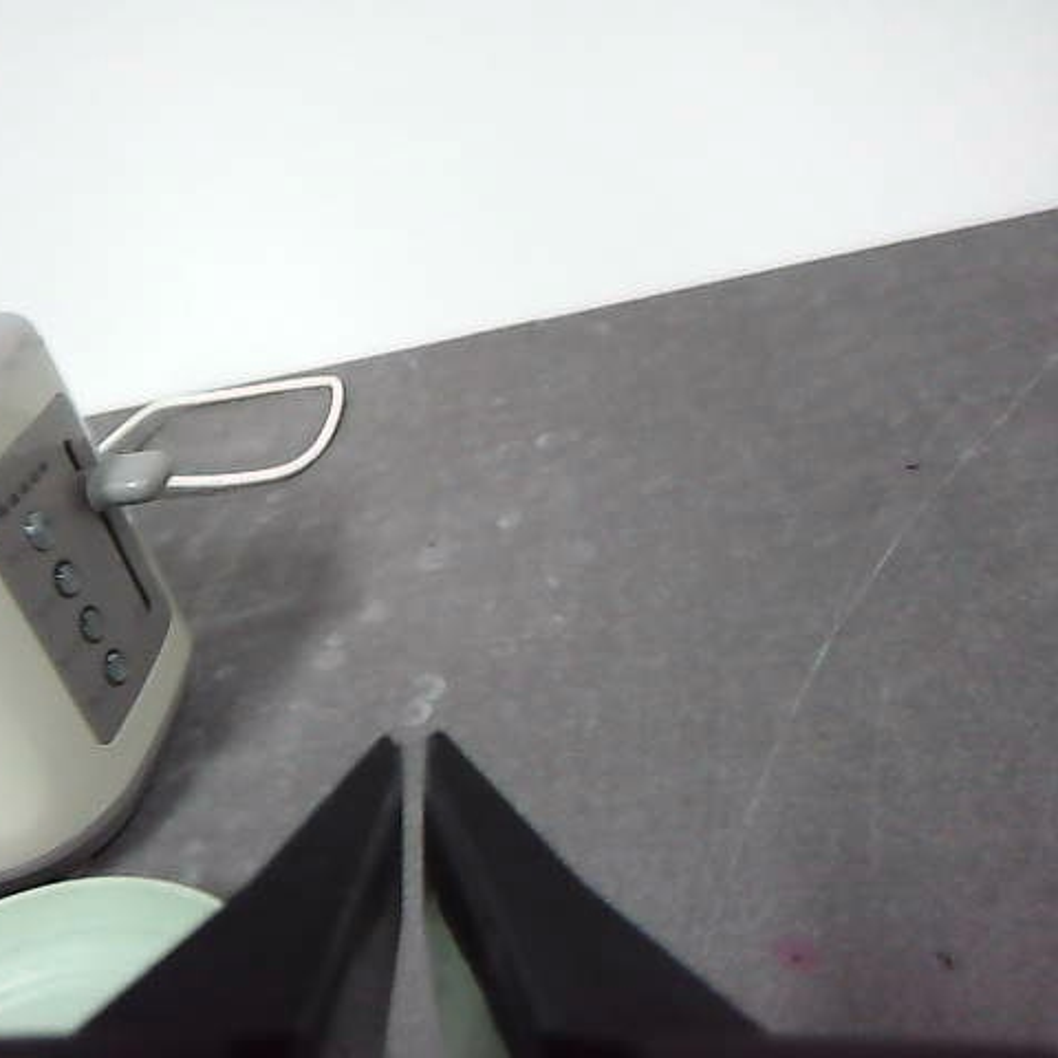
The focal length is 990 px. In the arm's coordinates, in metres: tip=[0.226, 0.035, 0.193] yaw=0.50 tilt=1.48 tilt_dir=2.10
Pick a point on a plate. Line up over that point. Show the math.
Plate: pixel (18, 962)
Spot straight below the gripper: below the picture
Gap right in the picture: about -0.188 m
Gap up in the picture: about 0.139 m
Picture right, in the arm's axes = (cos(yaw), sin(yaw)) = (cos(0.50), sin(0.50)) = (0.878, 0.479)
Picture up, in the arm's axes = (-sin(yaw), cos(yaw)) = (-0.479, 0.878)
Move = gap right * picture right + gap up * picture up = -0.188 * (0.878, 0.479) + 0.139 * (-0.479, 0.878) = (-0.232, 0.032) m
Target = tip + move = (0.226, 0.035) + (-0.232, 0.032) = (-0.006, 0.067) m
Distance to move = sqrt((-0.232)^2 + 0.032^2) = 0.234 m
Lined up before moving (within 0.02 m)? 0.234 >= 0.02, so no
